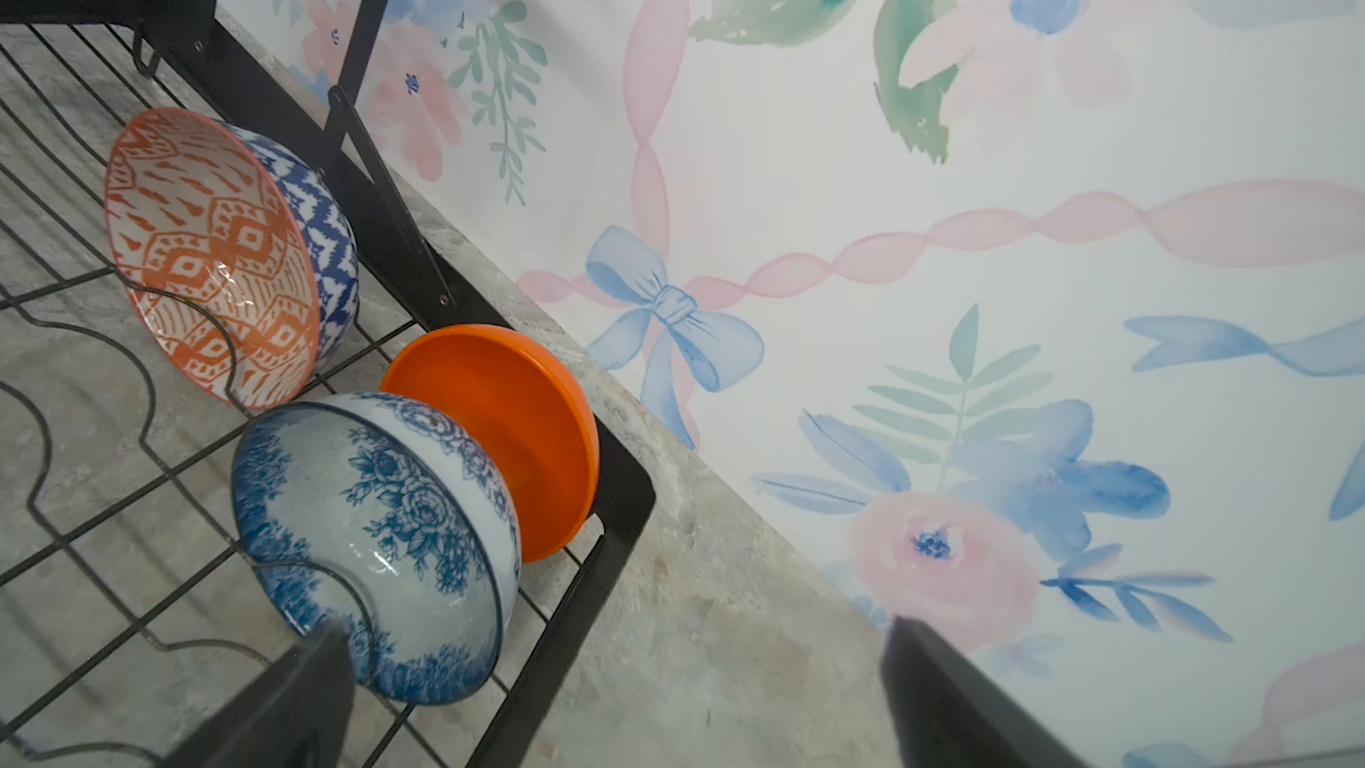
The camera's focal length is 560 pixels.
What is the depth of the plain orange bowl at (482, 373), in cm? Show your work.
Real size ≈ 10.3 cm
Edges: (435, 331), (588, 516)
Apparent size = √((588 - 435)² + (516 - 331)²) = 240 px
Distance = focal length × real size / apparent size = 560 × 10.3 / 240 = 24.0 cm
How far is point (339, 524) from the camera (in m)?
0.244
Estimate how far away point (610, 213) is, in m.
0.396
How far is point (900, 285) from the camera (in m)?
0.347
